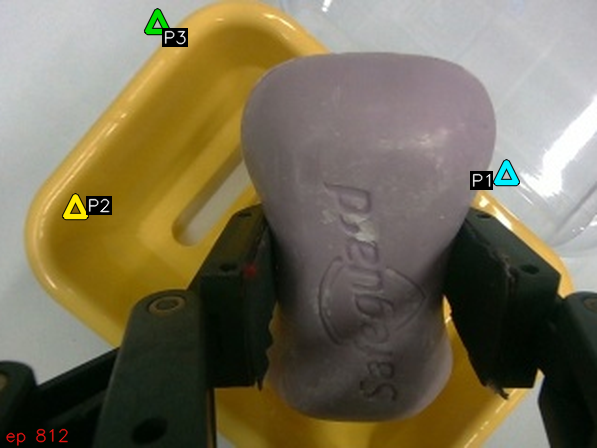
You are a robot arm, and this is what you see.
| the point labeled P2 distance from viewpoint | 11 centimetres |
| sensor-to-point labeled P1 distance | 13 centimetres |
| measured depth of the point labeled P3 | 14 centimetres |
